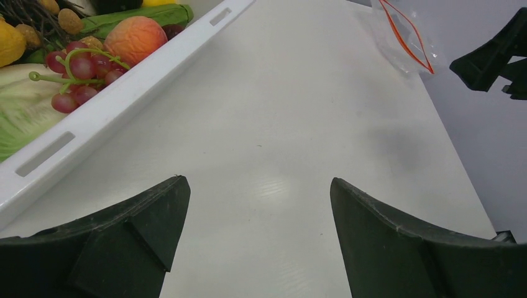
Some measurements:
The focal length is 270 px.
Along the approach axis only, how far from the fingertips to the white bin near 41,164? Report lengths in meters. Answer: About 0.018 m
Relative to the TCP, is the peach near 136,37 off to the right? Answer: Nope
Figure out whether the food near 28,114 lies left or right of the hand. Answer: Left
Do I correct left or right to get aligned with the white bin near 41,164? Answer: Left
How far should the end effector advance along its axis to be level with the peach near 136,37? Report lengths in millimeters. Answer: About 181 mm
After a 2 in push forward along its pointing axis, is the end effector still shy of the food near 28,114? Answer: Yep
